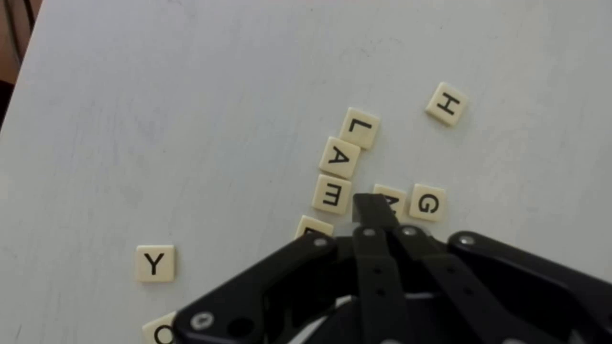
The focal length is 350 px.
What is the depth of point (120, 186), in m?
0.182
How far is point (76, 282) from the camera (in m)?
0.181
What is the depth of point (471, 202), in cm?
20.4
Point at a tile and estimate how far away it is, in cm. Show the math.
Position in the image: (447, 104)
Endpoints: (439, 119), (456, 89)
Apparent span = √((456 - 439)² + (119 - 89)²) = 34 px
True span ≈ 2.0 cm
Distance = focal length × true span / apparent span = 350 × 2.0 / 34 = 20.6 cm
